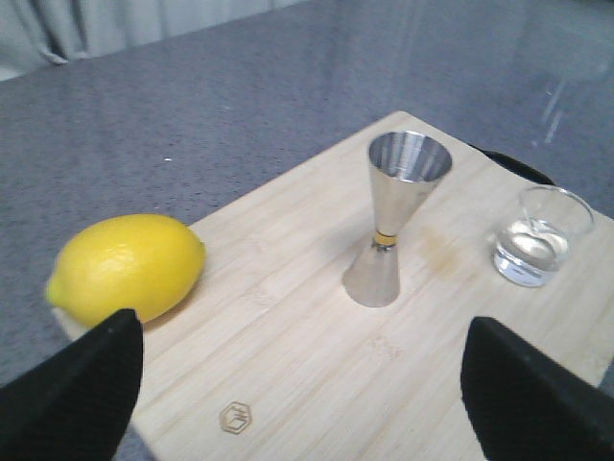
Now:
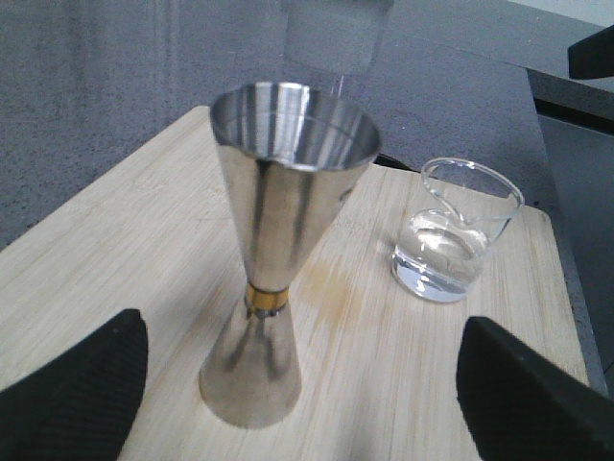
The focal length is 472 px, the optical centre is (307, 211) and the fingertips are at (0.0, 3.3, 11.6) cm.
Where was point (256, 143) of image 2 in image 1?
[390, 161]
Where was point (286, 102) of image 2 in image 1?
[407, 139]
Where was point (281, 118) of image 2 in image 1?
[406, 149]
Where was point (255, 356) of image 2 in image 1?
[372, 268]
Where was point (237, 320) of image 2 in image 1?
[367, 247]
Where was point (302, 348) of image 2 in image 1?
[406, 278]
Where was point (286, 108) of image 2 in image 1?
[407, 142]
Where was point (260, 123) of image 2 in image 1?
[391, 148]
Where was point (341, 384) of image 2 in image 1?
[423, 303]
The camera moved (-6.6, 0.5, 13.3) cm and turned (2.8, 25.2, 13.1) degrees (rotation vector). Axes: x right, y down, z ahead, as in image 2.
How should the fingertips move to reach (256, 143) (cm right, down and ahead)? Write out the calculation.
In image 1: (390, 161)
Lens distortion: small
Without the rotation = (390, 161) rotated by (-2.8, -25.2, -13.1) degrees = (169, 190)
Shift in x = 169 - 256 = -87 px
Pixels from centre = 169 - 307 = -138 px
Depth = (focal length * move right - pixels from centre * move ahead) / shift = (472 * (-6.6) - (-138) * 13.3) / (-87) = (-3115.2 - (-1835.4)) / (-87) = -1279.8 / (-87) = 14.7 cm
Right of the camera = (x - centre x) * depth / focal length = (256 - 307) * 14.7 / 472 = -1.6 cm
Down from the camera = (y - centre y) * depth / focal length = (143 - 211) * 14.7 / 472 = -2.1 cm
From the fingertips = (right, down, depth) - fingertips = (-1.6, -2.1, 14.7) - (0.0, 3.3, 11.6) = (-1.6, -5.4, 3.1) cm
Is that point where the fingertips would close? no
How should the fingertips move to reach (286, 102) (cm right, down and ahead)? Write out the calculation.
In image 1: (407, 139)
Lens distortion: small
Without the rotation = (407, 139) rotated by (-2.8, -25.2, -13.1) degrees = (181, 165)
Shift in x = 181 - 286 = -105 px
Pixels from centre = 181 - 307 = -126 px
Depth = (focal length * move right - pixels from centre * move ahead) / shift = (472 * (-6.6) - (-126) * 13.3) / (-105) = (-3115.2 - (-1675.8)) / (-105) = -1439.4 / (-105) = 13.7 cm
Right of the camera = (x - centre x) * depth / focal length = (286 - 307) * 13.7 / 472 = -0.6 cm
Down from the camera = (y - centre y) * depth / focal length = (102 - 211) * 13.7 / 472 = -3.2 cm
From the fingertips = (right, down, depth) - fingertips = (-0.6, -3.2, 13.7) - (0.0, 3.3, 11.6) = (-0.6, -6.5, 2.1) cm
Is that point where the fingertips would close? no
